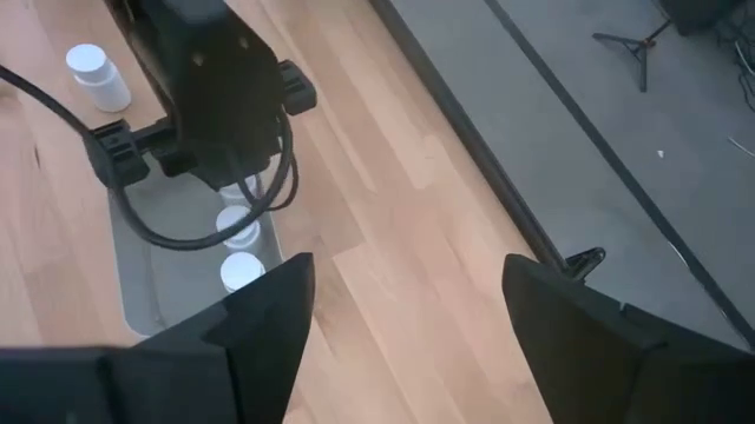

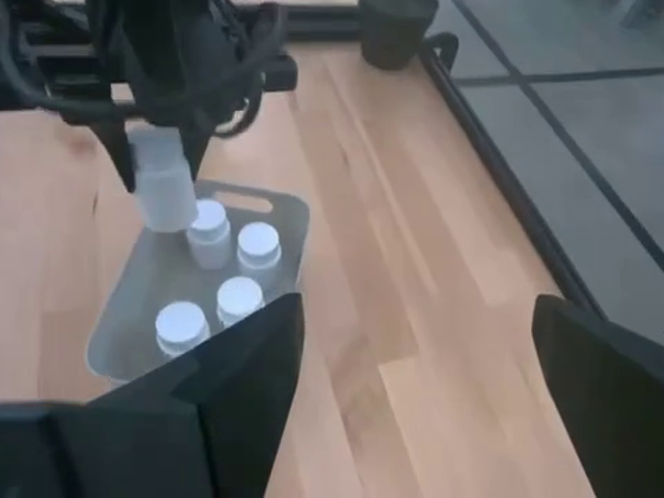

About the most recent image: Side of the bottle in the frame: left.
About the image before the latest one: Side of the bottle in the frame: left.
